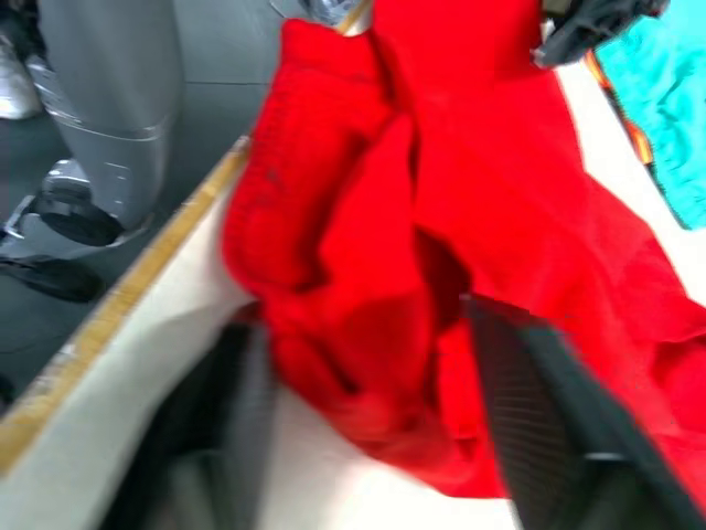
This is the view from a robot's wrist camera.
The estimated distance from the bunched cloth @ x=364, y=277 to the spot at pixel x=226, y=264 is 1.3 in.
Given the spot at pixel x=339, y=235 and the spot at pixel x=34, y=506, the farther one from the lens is the spot at pixel x=339, y=235.
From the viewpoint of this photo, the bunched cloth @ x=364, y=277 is 4.1 in away.
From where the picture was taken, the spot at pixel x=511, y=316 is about 3.2 in away.
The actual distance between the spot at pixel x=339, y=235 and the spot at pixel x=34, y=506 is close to 2.9 in.
